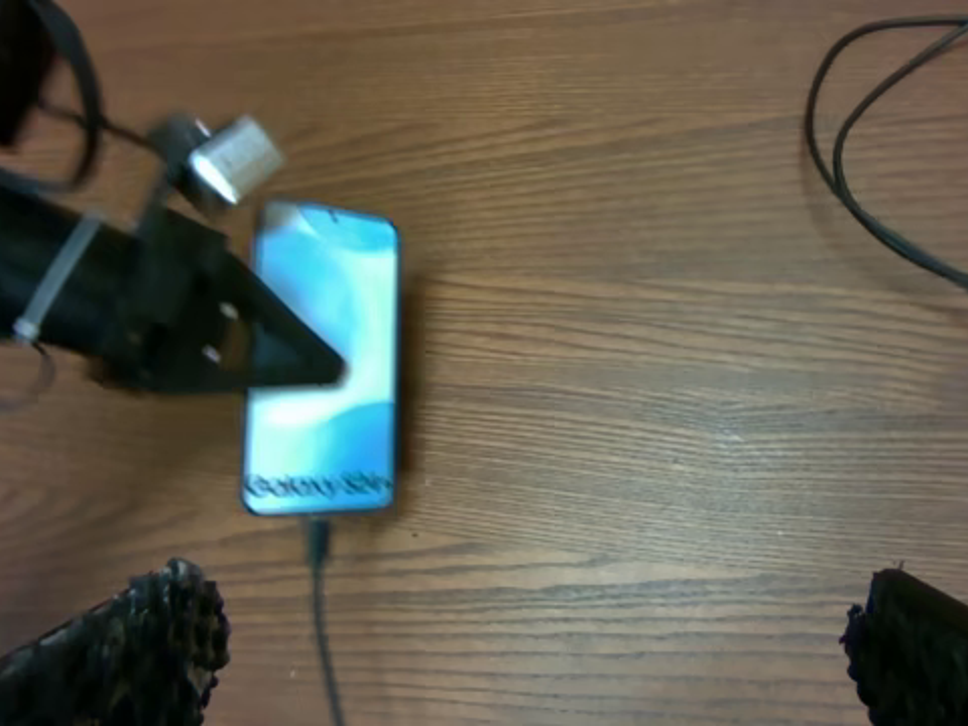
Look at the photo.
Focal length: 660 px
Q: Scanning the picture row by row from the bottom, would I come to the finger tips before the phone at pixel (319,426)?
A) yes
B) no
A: A) yes
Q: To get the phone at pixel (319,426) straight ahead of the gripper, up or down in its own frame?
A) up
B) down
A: B) down
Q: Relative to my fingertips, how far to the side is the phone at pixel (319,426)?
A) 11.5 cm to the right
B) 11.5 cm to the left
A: B) 11.5 cm to the left
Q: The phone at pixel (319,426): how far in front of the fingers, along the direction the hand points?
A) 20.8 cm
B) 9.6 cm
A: A) 20.8 cm
